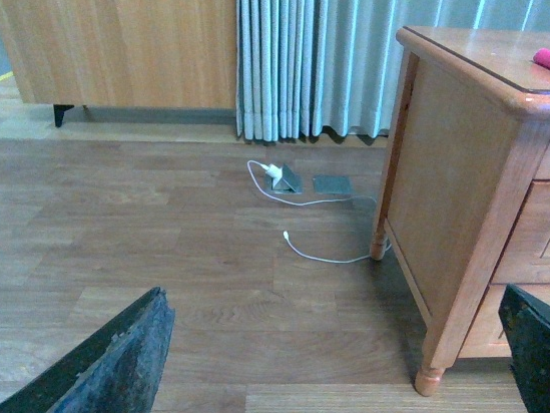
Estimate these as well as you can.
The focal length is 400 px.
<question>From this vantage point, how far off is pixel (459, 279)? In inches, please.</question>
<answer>About 20.1 inches.</answer>
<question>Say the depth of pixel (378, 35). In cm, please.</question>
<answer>About 151.6 centimeters.</answer>
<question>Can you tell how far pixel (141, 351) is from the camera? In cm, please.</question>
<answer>About 8.6 centimeters.</answer>
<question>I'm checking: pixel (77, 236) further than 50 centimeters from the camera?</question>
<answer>Yes.</answer>
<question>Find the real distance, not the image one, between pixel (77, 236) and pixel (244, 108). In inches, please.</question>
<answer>About 31.0 inches.</answer>
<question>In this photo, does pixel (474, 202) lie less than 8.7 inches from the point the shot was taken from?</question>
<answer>No.</answer>
